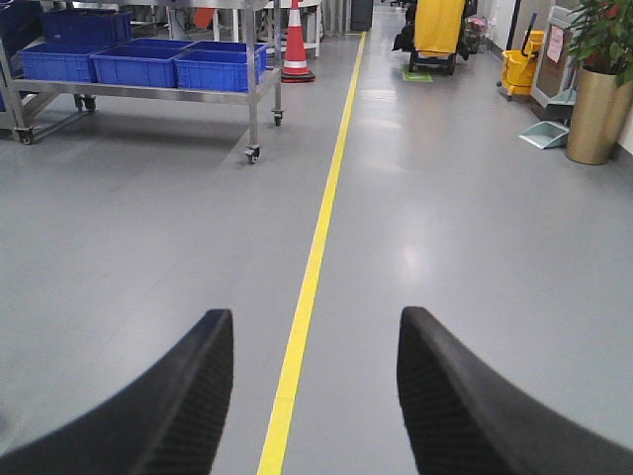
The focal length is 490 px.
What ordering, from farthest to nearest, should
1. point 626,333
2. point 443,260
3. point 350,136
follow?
point 350,136, point 443,260, point 626,333

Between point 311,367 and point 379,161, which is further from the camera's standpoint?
point 379,161

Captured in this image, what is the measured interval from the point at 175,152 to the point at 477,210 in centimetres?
178.9

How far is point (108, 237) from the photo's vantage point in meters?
2.12

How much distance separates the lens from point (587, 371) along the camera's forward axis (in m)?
1.52

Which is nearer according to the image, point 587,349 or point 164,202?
point 587,349

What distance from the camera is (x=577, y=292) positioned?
1867mm

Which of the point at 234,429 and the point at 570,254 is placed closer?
the point at 234,429

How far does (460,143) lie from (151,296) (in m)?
2.31

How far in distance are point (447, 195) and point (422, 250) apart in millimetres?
597

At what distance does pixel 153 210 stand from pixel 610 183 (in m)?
2.47

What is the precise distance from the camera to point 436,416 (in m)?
0.09

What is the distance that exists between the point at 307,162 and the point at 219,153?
54.8 cm

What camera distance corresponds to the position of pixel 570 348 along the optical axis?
1.60 meters

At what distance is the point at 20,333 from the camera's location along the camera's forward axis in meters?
1.59

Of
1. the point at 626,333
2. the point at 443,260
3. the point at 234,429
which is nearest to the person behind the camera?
the point at 234,429

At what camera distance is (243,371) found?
4.836 ft

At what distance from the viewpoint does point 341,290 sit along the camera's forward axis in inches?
72.30

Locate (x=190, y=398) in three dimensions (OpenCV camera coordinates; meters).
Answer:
(-0.021, 0.029, 0.082)

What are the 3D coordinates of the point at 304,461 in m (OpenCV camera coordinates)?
(-0.025, 0.598, 1.226)

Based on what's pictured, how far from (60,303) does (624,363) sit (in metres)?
1.88

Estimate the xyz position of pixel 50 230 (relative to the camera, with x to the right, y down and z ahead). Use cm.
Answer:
(-115.3, 3.6, 216.1)

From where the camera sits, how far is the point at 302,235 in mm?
2185
